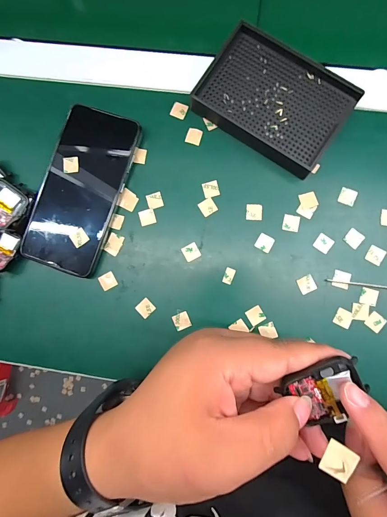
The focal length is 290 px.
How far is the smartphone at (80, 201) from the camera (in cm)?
29.2
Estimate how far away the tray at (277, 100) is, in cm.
28.6
